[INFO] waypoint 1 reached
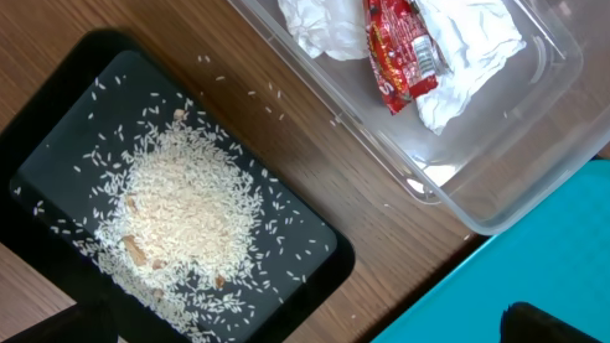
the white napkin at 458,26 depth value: 32 cm
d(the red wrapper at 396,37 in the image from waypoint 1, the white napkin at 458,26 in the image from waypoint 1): 5 cm
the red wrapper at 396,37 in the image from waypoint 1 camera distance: 31 cm
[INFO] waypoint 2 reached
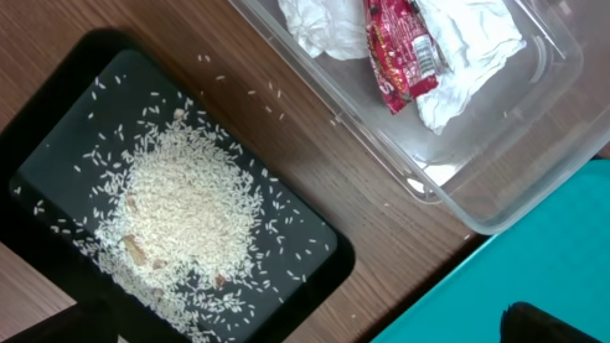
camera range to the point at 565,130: 34 cm
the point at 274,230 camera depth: 36 cm
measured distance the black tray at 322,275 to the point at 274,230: 6 cm
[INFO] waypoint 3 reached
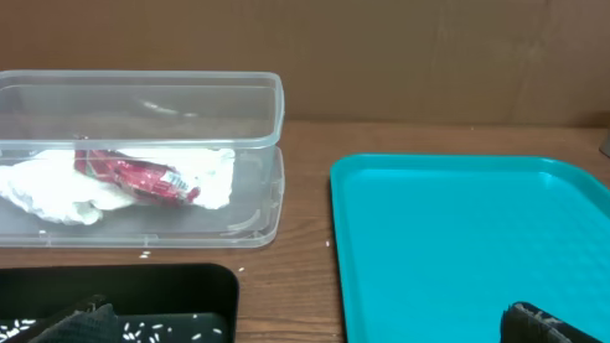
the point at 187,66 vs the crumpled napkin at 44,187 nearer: the crumpled napkin at 44,187
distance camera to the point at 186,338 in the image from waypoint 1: 37 cm
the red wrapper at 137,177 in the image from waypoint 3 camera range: 34 cm
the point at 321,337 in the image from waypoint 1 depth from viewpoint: 38 cm
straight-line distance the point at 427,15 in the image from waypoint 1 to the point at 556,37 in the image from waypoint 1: 13 cm
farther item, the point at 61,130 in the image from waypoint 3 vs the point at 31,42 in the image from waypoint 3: the point at 31,42 in the image from waypoint 3
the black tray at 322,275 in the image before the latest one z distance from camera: 36 cm
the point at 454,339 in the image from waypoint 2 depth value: 38 cm
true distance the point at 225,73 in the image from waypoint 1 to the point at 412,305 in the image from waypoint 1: 27 cm
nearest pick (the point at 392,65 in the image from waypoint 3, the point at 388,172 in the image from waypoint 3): the point at 388,172 in the image from waypoint 3
